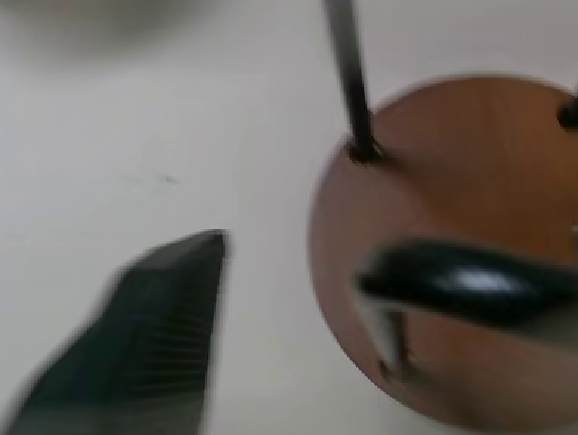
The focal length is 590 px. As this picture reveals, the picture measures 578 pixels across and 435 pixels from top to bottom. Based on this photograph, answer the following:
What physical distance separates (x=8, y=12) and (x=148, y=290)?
8.07 inches

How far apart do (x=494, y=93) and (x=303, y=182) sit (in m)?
0.064

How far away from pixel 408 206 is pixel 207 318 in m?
0.092

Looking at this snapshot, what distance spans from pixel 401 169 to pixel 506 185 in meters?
0.030

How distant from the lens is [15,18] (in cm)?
23.4

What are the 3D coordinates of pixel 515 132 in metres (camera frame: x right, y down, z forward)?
(0.066, -0.025, 0.165)

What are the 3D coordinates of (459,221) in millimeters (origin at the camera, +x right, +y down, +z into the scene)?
(48, 1, 161)

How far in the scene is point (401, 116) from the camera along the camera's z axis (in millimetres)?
175

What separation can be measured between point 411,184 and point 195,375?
0.103 meters

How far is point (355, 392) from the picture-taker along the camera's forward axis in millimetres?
149

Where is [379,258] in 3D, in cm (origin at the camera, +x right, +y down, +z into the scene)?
(0.9, 0.4, 6.0)

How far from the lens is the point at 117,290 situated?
76 mm

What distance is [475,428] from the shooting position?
5.54 inches

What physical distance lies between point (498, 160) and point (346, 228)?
0.048 meters

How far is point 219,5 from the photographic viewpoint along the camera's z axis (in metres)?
0.215

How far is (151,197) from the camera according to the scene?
7.53 inches

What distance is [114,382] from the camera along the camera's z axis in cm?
6.4

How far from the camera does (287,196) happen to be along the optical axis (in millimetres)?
180
